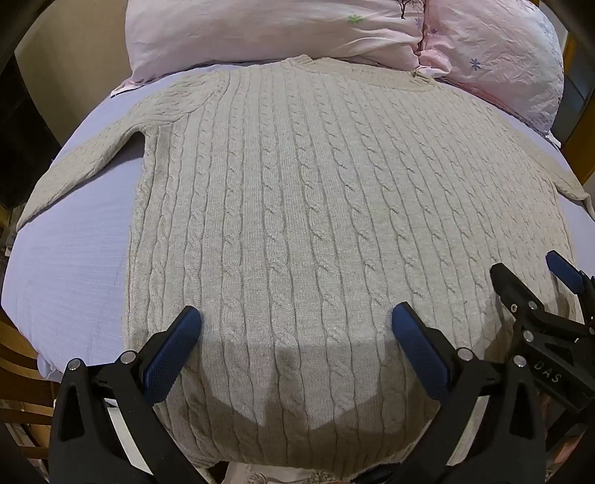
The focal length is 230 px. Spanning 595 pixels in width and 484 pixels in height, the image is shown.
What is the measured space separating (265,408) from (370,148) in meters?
0.18

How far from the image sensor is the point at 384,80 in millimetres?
221

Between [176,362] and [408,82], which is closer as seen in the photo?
[176,362]

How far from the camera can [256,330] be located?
106 millimetres

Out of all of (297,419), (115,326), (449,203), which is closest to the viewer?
(297,419)

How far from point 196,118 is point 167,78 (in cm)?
17.9

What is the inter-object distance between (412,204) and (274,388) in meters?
0.14

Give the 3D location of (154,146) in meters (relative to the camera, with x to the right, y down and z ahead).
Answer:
(-0.123, -0.085, 0.158)

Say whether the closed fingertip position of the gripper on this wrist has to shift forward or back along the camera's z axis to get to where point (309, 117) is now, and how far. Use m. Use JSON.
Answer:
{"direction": "forward", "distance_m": 0.046}

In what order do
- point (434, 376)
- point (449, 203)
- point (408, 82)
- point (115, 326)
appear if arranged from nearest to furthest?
point (434, 376), point (115, 326), point (449, 203), point (408, 82)

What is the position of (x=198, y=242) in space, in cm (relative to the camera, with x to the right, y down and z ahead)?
(-5.7, -0.1, 12.6)

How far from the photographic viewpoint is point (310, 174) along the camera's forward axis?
147 mm

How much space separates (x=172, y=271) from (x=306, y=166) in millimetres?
109

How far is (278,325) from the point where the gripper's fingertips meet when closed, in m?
0.03

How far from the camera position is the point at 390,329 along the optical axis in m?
0.10

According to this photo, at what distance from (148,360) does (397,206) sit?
0.15m

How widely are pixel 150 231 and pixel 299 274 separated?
0.10m

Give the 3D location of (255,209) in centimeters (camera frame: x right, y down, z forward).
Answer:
(-2.5, -2.2, 13.6)

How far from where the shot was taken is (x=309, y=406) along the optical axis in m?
0.09

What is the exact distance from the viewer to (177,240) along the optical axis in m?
0.13

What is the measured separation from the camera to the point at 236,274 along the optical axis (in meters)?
0.12

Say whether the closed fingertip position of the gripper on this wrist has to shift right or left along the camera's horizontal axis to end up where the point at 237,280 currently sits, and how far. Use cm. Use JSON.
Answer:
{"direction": "left", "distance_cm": 3.0}

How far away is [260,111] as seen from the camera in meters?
0.18

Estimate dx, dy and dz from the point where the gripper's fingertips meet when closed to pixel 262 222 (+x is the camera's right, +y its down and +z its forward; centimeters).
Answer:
(-1.9, -4.8, 0.1)

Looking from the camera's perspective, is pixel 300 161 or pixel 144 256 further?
pixel 300 161

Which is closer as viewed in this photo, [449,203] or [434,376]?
[434,376]

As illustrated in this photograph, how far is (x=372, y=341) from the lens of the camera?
103 mm
